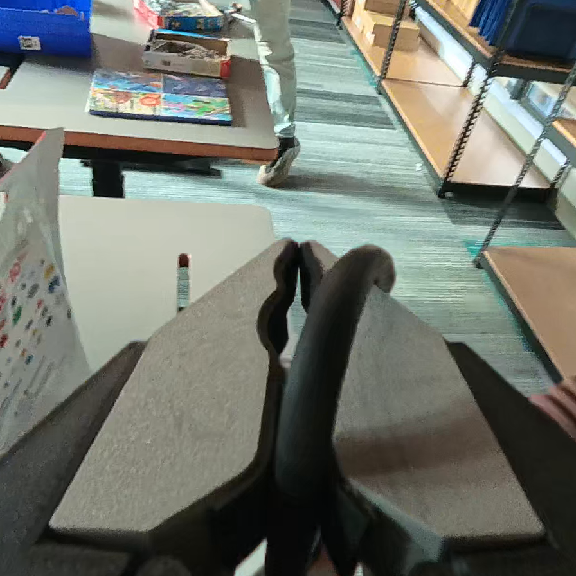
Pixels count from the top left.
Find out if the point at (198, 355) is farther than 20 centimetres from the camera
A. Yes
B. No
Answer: B
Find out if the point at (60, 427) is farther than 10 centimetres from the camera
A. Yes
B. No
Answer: B
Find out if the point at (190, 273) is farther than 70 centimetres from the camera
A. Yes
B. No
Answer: A
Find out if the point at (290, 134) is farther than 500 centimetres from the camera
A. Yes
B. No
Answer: B
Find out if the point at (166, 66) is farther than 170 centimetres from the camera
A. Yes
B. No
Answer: B
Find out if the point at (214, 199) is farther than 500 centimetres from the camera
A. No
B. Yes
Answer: A
